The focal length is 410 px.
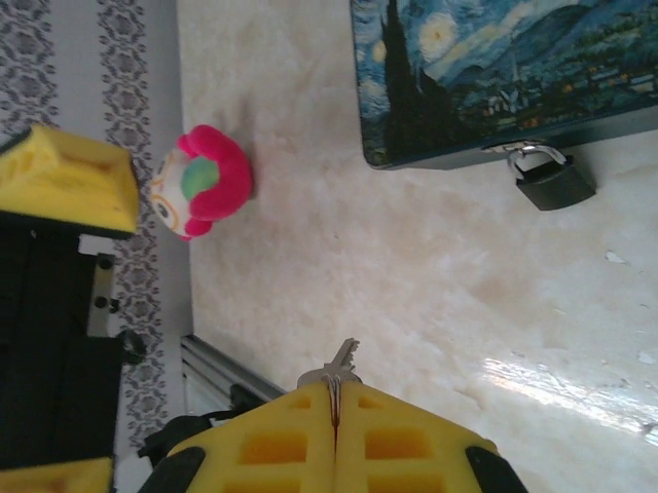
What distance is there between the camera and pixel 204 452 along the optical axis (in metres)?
0.06

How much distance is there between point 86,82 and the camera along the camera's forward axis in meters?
0.63

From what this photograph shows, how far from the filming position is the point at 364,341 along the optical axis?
378mm

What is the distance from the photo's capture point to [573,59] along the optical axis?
0.16m

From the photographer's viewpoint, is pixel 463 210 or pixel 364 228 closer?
pixel 463 210

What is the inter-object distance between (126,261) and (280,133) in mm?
403

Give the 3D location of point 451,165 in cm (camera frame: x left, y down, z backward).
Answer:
(-8.2, -5.7, -26.9)

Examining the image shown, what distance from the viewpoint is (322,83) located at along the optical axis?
0.39m

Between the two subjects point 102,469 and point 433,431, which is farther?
point 102,469

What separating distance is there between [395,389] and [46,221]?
0.944 feet

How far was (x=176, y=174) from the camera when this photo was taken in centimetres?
52.1

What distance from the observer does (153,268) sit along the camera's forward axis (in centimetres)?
71.8

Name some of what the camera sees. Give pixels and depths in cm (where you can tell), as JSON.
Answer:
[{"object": "padlock", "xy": [556, 185], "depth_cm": 21.5}, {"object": "marbled tabletop", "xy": [411, 308], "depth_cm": 33.2}, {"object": "key", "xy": [344, 359]}, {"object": "blue painted tin", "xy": [494, 72], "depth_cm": 18.7}]

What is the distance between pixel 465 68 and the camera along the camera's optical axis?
0.20 metres

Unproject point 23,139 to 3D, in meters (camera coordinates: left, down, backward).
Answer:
(0.112, -0.041, -0.147)

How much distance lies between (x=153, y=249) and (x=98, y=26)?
36.8 centimetres

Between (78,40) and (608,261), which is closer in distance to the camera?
(608,261)

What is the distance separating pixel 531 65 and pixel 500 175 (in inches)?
3.92
